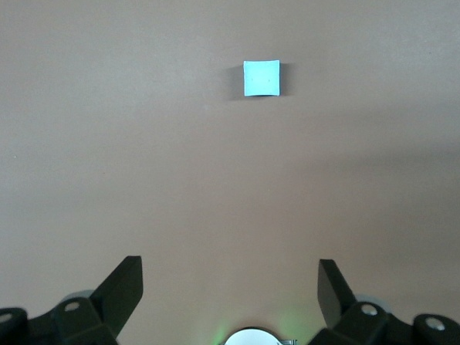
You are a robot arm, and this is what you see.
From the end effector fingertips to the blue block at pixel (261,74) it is 16.1in.
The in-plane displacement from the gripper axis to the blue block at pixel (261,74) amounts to 1.2in to the right and 7.2in up.
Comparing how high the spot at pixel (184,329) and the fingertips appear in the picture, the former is lower.
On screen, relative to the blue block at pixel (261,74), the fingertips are lower.
